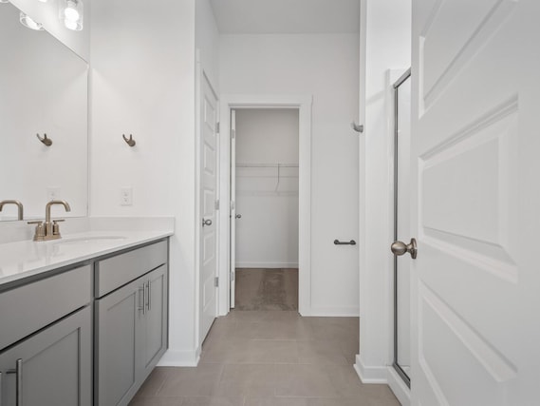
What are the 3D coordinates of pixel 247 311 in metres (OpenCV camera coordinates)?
(-0.23, 1.07, 2.96)

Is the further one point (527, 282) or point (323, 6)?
point (323, 6)

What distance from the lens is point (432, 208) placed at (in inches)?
28.0

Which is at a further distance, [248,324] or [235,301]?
[235,301]

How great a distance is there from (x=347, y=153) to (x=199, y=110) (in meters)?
1.53

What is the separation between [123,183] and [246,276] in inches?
107

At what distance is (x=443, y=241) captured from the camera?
0.65 metres

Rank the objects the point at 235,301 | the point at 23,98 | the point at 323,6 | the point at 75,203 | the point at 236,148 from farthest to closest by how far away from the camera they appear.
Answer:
the point at 236,148 → the point at 235,301 → the point at 323,6 → the point at 75,203 → the point at 23,98

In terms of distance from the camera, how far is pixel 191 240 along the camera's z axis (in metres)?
2.02

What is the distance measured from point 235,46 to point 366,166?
197 centimetres

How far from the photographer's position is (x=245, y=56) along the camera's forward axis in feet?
9.63

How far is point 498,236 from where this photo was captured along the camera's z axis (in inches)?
17.3

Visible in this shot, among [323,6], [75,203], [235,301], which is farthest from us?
[235,301]

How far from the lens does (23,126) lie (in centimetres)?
153

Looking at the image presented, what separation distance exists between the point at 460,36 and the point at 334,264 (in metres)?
2.56

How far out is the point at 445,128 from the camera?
2.05 ft

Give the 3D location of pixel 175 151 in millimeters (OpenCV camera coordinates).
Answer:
(-645, -349, 2029)

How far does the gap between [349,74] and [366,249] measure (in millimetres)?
1919

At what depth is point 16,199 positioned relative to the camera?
1.48 meters

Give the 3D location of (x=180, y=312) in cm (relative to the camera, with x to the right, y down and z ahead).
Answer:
(-60, 73, 200)

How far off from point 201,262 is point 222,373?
28.7 inches

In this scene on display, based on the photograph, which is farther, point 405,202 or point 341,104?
point 341,104

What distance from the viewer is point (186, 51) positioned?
200 centimetres
